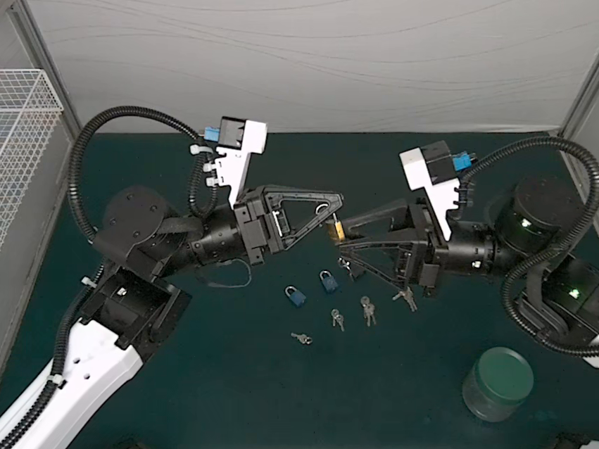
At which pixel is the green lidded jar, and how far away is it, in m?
(502, 380), 0.767 m
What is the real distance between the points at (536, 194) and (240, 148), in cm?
28.4
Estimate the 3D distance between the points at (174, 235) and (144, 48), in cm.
70.1
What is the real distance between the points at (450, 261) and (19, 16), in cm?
92.7
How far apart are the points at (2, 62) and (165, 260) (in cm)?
72.2
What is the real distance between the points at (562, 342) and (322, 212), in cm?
26.2
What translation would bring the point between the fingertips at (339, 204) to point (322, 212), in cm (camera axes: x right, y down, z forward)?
-1.8, 0.8, -0.2
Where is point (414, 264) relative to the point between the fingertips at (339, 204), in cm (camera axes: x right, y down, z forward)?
7.1, 5.7, -3.3
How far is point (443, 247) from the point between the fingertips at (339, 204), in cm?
11.3
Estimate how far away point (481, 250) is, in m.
0.519
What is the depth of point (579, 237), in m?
0.451
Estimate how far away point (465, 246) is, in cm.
51.9
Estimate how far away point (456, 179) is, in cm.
49.4
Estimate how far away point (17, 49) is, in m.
1.022
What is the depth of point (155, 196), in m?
0.463
